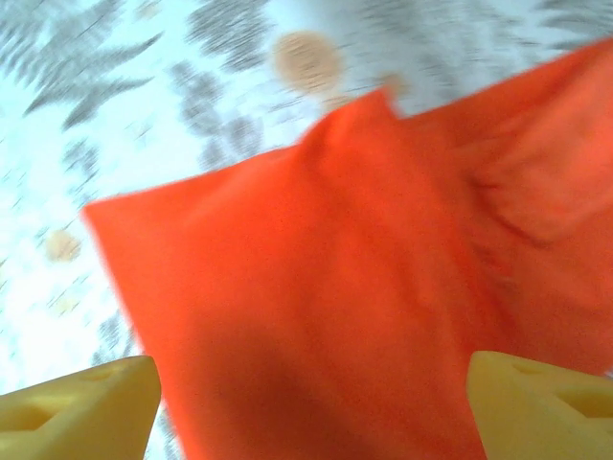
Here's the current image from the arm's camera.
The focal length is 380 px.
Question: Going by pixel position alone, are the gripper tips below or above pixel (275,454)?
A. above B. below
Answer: A. above

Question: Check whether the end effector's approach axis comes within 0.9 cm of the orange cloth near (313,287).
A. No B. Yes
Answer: A. No

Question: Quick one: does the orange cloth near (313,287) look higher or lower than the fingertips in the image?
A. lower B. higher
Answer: B. higher

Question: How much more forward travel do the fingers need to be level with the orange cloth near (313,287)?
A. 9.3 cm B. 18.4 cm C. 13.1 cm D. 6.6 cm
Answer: D. 6.6 cm

